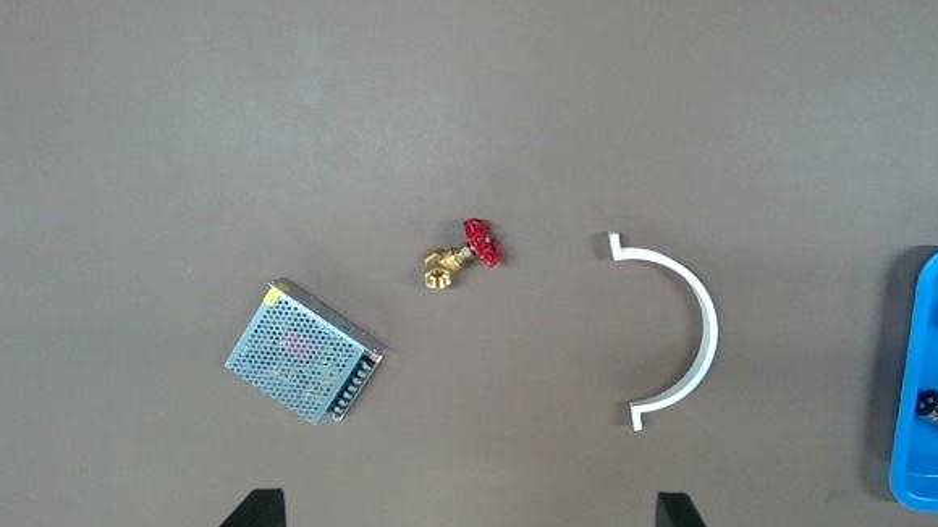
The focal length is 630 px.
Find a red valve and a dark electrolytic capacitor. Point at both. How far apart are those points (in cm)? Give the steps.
Red valve: at (484, 246), depth ≈ 58.1 cm
Dark electrolytic capacitor: at (937, 408), depth ≈ 60.1 cm
Difference across the image ≈ 46.4 cm
Depth difference = 60.1 − 58.1 = 2.0 cm
Total distance = √(difference across the image² + depth difference²) = √(46.4² + 2.0²) = 46.4 cm
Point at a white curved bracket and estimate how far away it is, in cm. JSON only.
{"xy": [625, 254], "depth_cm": 59.8}
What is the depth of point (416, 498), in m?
0.68
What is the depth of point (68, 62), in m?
0.62
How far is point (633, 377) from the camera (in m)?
0.64
